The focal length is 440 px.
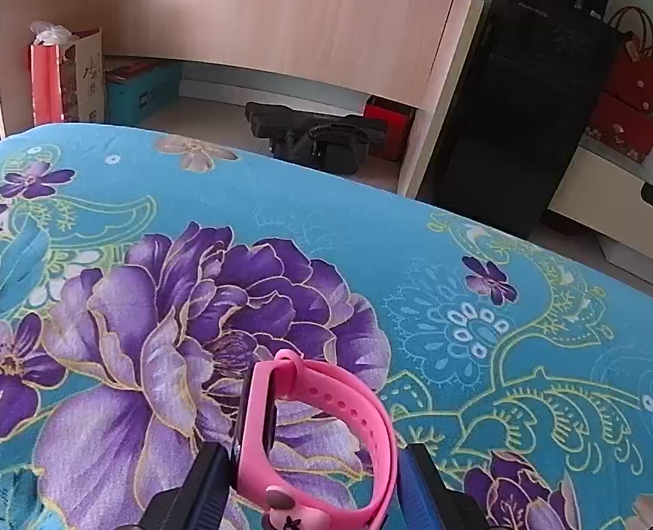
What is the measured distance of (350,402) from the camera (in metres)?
0.136

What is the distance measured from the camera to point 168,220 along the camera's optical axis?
0.293 m

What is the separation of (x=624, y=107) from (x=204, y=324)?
144.4 cm

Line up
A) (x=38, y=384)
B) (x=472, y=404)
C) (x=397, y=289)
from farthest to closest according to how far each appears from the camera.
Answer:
(x=397, y=289) → (x=472, y=404) → (x=38, y=384)

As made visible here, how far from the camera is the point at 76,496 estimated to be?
5.65 inches

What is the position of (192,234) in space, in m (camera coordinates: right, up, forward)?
(-0.089, 0.022, 0.287)

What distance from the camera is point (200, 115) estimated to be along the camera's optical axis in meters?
1.455

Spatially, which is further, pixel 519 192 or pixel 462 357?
pixel 519 192

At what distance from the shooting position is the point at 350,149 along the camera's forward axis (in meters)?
1.107

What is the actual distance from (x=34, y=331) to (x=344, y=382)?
0.173 metres

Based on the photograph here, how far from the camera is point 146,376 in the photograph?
0.197 metres

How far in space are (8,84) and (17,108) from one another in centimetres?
9.1

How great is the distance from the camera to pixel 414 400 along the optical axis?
0.722ft

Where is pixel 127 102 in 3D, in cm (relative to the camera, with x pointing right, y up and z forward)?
(-62.4, 54.5, 125.4)

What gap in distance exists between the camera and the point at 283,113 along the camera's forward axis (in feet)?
3.885

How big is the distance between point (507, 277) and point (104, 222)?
0.961 ft

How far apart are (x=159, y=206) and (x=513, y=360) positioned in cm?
26.3

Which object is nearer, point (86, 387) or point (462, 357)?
point (86, 387)

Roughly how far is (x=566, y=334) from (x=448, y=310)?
0.317ft

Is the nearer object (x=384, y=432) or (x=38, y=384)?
(x=384, y=432)

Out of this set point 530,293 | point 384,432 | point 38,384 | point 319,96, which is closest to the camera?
point 384,432

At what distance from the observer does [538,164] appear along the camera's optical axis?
1118mm

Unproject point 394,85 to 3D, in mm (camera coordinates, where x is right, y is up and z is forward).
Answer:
(207, 552, 1259)
